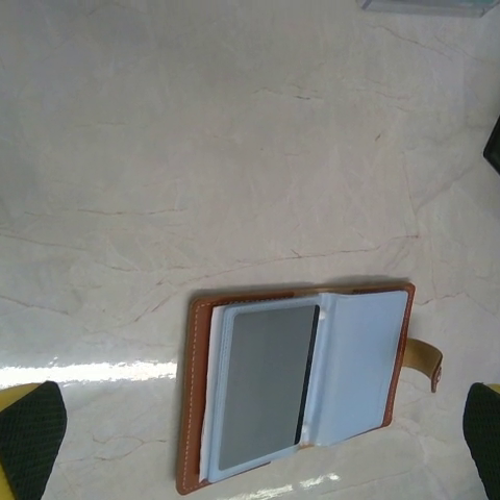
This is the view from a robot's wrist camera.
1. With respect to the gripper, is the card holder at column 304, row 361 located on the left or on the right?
right
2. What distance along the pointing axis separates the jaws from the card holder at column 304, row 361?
around 0.105 m
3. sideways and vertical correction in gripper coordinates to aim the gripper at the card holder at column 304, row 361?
right 0.023 m, down 0.079 m
